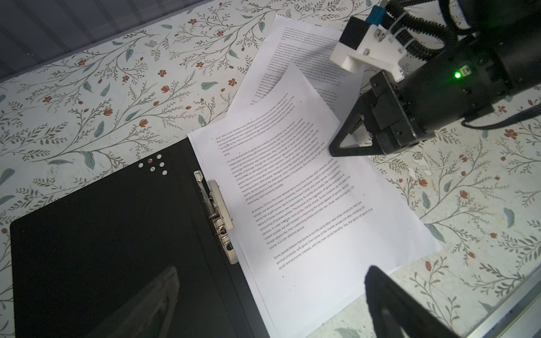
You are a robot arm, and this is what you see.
### Say how far the point at (340, 272) is from the point at (361, 269). Measure in meters.
0.028 m

### Compare the depth of the point at (445, 186) and the point at (405, 36); which is closer to the camera?
The point at (405, 36)

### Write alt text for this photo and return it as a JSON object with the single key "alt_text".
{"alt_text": "A robot arm with a black gripper reaches over printed pages beside an open black folder on a floral-patterned surface."}

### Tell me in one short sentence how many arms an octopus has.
An octopus has eight arms.

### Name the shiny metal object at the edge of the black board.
A metal clip

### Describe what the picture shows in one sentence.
A black robotic gripper with a small green light is at the edge of a printed sheet of paper, which lies partly over an open black folder on a surface patterned with leaves and red flowers.

### Tell me if the point at (106, 289) is beyond 0.1 m from the camera. Reply YES or NO.
YES

